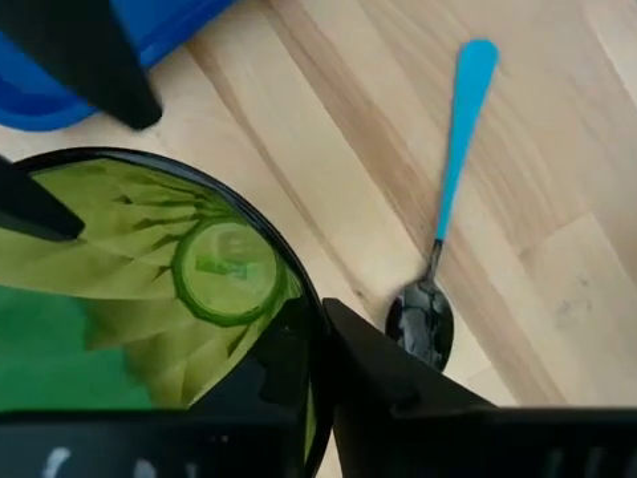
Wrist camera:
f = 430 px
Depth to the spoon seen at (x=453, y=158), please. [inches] 9.8
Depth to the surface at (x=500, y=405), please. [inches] 11.0
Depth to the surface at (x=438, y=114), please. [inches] 9.8
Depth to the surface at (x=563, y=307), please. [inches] 10.5
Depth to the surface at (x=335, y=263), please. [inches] 10.4
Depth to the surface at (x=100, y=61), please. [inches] 3.0
